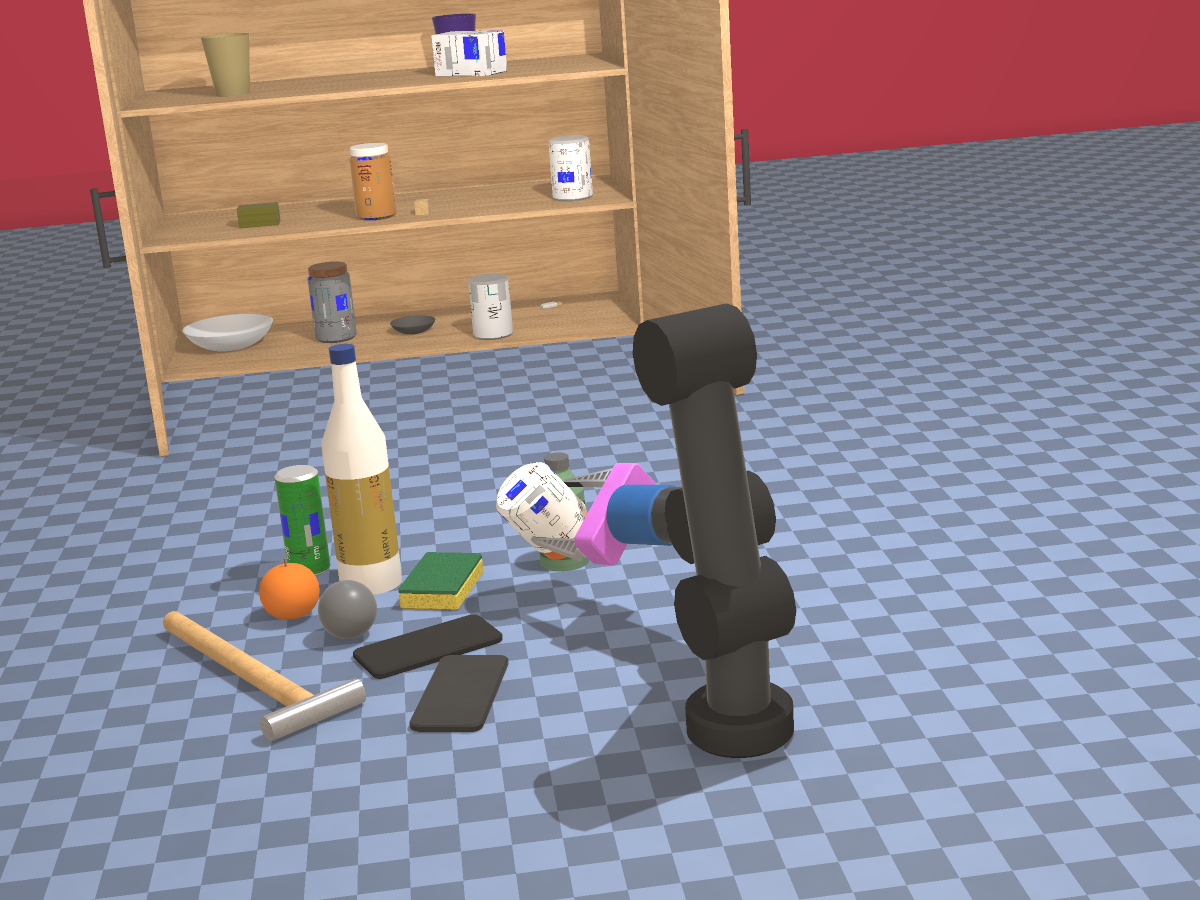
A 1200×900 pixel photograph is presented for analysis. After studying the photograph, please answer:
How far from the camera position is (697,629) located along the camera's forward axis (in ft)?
5.001

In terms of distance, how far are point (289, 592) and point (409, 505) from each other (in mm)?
388

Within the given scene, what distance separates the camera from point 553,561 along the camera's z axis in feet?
6.516

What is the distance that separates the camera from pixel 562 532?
6.089ft

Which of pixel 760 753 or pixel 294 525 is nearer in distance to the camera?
pixel 760 753

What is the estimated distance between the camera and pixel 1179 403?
242.0 centimetres

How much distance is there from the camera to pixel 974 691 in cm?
163.1

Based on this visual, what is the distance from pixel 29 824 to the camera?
4.973 ft

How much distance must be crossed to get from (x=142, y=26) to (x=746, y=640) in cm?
203.2

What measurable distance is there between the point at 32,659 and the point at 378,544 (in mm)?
413

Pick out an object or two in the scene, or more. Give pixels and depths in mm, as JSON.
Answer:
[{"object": "jar", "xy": [540, 505], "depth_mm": 1830}, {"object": "phone", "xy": [459, 694], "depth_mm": 1684}]

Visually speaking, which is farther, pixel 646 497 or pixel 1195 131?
pixel 1195 131

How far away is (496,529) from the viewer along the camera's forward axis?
6.998 feet

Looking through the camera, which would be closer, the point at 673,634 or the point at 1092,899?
the point at 1092,899

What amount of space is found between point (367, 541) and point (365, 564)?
30mm

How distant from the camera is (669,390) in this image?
1.471 meters

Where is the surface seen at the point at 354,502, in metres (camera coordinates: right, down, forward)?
(-0.290, 0.062, 1.920)

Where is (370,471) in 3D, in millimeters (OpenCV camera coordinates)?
(-271, 25, 1914)
